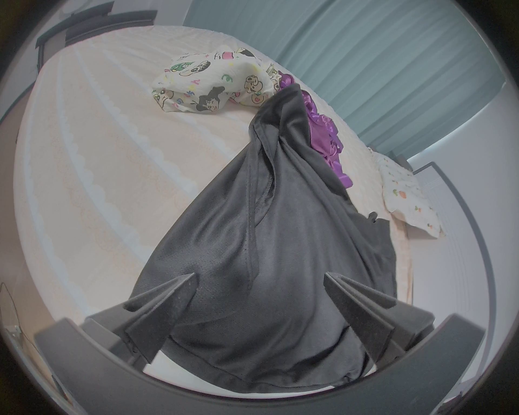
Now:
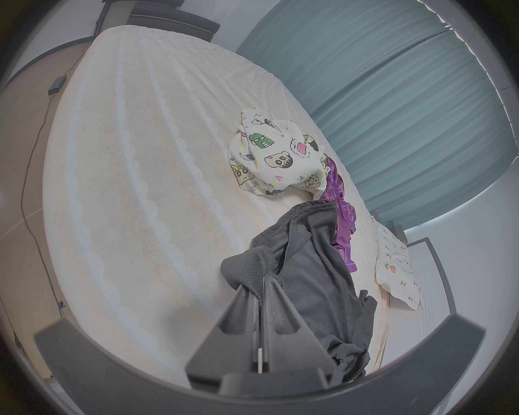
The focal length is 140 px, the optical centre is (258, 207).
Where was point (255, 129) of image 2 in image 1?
[178, 62]
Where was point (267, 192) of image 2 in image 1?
[197, 107]
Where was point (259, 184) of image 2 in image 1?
[182, 99]
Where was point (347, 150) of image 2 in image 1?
[325, 86]
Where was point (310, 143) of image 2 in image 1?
[241, 52]
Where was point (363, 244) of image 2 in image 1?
[361, 169]
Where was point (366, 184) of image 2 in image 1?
[354, 119]
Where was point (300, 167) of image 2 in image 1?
[221, 65]
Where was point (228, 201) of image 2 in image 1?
[145, 122]
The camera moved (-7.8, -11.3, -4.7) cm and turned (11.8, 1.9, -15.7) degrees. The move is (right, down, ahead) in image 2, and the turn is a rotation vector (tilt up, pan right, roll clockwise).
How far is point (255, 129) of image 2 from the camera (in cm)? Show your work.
In image 1: (178, 62)
Lens distortion: too large to triangulate
Estimated depth ~ 26.8 cm
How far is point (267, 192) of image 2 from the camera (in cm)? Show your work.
In image 1: (197, 107)
Lens distortion: too large to triangulate
Estimated depth ~ 25.1 cm
